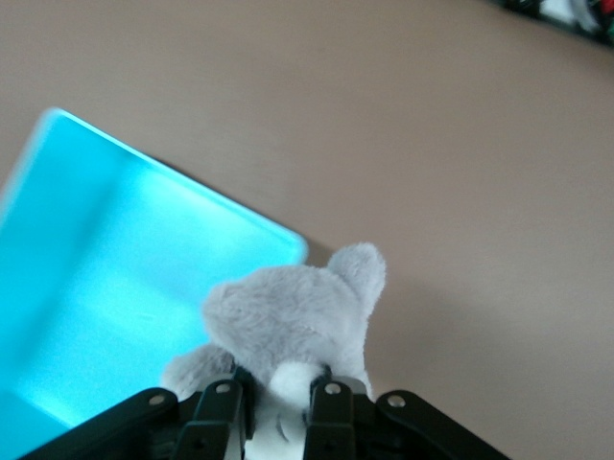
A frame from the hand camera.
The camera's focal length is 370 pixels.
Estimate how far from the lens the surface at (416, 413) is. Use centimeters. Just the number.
10.4
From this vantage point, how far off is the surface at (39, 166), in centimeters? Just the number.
30.9
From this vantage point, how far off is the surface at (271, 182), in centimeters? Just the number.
38.6
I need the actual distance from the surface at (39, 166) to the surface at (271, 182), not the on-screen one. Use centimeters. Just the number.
20.3
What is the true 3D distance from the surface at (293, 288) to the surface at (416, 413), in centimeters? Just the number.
6.3
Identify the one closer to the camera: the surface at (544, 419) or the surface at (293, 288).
surface at (293, 288)
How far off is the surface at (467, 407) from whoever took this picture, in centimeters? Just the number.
37.4
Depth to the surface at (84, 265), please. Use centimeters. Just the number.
40.1
